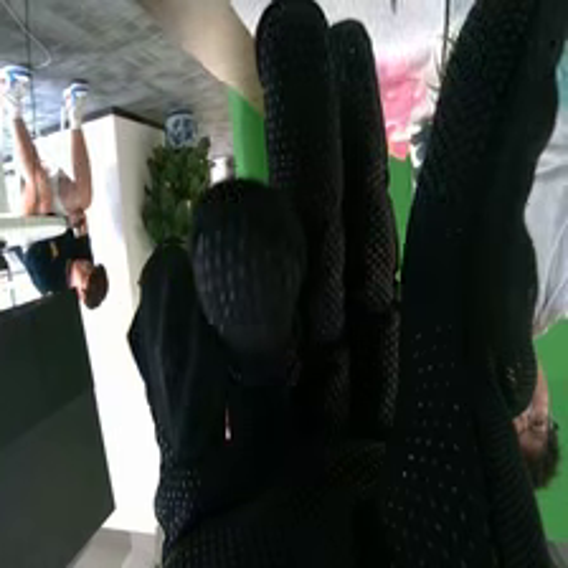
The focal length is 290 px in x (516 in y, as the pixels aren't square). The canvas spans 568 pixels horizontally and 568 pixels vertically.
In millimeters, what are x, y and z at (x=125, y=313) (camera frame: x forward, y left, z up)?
(2569, 1453, -158)

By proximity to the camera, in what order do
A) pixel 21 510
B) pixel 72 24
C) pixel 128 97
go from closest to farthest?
1. pixel 21 510
2. pixel 72 24
3. pixel 128 97

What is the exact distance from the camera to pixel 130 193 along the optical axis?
2.667m

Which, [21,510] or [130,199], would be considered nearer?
[21,510]

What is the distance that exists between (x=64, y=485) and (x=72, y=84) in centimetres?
207.7

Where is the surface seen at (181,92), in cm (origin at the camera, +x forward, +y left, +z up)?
(254.1, 93.9, 95.0)

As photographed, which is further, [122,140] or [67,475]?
[122,140]

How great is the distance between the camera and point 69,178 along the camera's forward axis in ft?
7.490

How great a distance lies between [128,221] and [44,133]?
83.5 cm

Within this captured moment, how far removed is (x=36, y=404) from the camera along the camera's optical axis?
0.604 m

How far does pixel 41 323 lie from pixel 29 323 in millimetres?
28

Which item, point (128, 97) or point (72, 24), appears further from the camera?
point (128, 97)

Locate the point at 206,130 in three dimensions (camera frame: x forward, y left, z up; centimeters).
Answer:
(341.3, 95.6, 101.8)

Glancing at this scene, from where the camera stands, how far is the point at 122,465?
2.643 metres

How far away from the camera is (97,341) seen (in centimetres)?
261.4

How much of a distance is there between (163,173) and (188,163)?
0.819 ft

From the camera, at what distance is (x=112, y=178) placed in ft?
8.332

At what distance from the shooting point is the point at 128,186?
2.641 meters

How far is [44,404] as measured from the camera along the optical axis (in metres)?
0.618

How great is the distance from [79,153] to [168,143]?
2.655 ft

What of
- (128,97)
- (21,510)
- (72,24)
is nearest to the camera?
(21,510)

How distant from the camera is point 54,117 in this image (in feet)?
7.994

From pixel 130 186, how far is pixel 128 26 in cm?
116.9
